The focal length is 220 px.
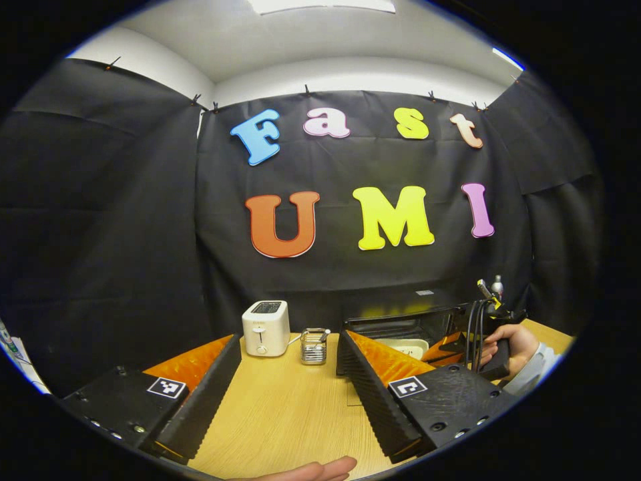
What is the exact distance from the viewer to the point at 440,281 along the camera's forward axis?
0.766 metres

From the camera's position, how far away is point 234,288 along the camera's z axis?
796 millimetres

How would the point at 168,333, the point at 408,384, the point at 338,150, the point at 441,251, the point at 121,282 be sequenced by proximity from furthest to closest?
the point at 338,150 > the point at 441,251 > the point at 168,333 > the point at 121,282 > the point at 408,384

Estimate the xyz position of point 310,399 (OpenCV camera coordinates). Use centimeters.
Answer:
(-0.5, 38.2, 33.2)

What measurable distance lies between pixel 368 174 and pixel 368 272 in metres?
0.474

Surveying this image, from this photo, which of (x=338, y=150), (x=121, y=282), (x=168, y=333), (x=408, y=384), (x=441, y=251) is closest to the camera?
(x=408, y=384)

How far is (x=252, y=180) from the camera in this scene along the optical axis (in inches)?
34.16

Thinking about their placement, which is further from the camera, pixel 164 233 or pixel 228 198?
pixel 228 198

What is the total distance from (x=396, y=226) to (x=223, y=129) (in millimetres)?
997

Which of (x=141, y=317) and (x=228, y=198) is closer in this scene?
(x=141, y=317)

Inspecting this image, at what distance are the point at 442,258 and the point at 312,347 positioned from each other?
0.638 m

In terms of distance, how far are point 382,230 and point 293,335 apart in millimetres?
562

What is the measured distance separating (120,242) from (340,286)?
0.803 meters

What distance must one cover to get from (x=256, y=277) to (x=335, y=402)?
0.594 m

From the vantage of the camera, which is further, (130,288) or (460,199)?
(460,199)

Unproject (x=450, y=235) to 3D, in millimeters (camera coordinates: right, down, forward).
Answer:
(560, -26, 793)

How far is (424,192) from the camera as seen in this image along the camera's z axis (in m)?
0.850

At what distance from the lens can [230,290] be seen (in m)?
0.803

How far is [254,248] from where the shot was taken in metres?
0.810

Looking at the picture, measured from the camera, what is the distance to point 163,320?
1.795 feet

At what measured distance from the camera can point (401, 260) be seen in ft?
2.592

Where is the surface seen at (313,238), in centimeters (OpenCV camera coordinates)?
(-2.6, -1.0, 82.0)

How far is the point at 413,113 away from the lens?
892mm
